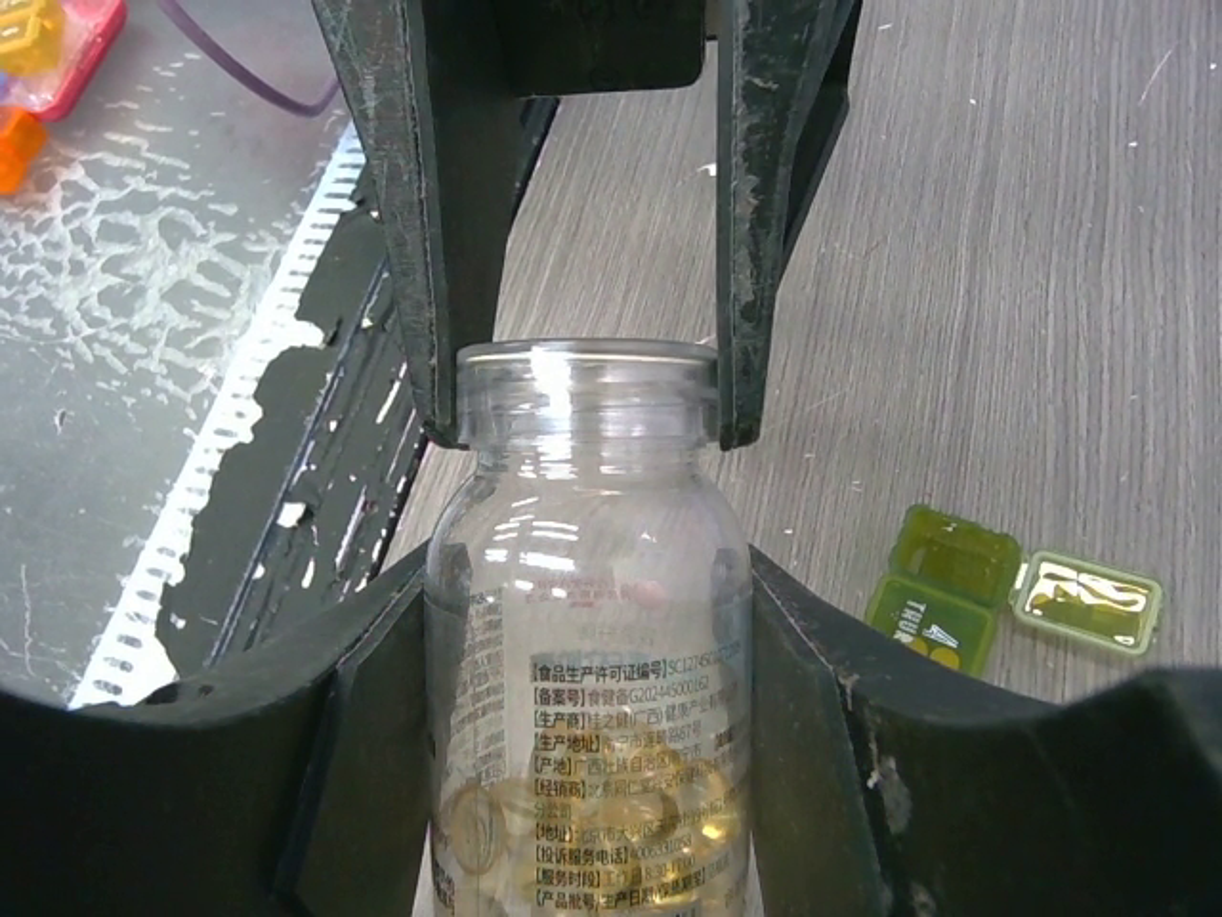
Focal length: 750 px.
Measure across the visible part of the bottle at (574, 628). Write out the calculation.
True size ≈ 4.7 cm
Edge pixels: (426, 628), (749, 628)
Size in the image = 749 - 426 = 323 px
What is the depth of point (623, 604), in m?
0.096
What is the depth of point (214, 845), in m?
0.059
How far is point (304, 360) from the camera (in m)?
0.393
